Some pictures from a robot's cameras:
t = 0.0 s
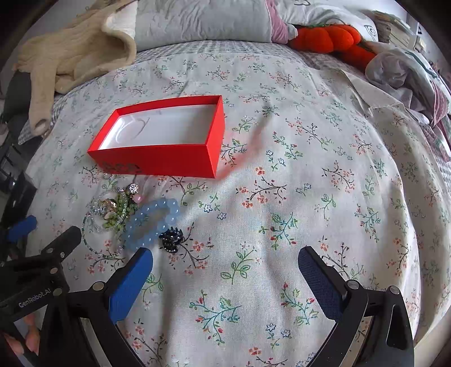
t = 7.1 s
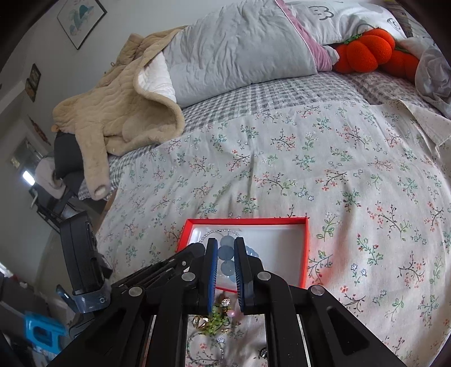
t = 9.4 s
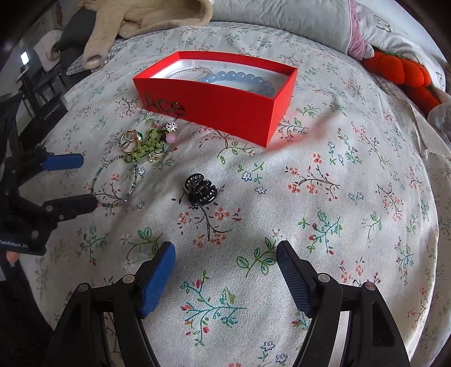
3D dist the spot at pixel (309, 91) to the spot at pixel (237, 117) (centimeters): 16.7
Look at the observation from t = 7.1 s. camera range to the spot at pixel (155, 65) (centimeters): 55.8
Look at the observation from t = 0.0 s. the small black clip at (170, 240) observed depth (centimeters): 16.2
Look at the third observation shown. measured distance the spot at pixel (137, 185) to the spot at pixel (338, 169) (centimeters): 20.6
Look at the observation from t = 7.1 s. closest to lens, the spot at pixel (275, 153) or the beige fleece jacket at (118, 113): spot at pixel (275, 153)
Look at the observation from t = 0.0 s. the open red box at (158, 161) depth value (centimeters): 18.4
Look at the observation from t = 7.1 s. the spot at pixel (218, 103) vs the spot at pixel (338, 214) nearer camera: spot at pixel (338, 214)
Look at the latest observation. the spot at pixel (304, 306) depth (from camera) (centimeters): 6.4
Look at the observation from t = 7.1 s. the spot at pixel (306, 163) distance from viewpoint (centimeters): 30.5
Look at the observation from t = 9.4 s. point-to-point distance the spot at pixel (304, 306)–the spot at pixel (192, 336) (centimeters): 8.0
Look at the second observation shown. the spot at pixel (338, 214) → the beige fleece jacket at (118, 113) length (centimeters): 102.9
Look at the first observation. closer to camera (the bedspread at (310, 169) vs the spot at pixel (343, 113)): bedspread at (310, 169)
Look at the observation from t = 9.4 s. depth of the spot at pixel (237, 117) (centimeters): 14.7
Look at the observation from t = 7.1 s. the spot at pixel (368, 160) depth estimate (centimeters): 24.4
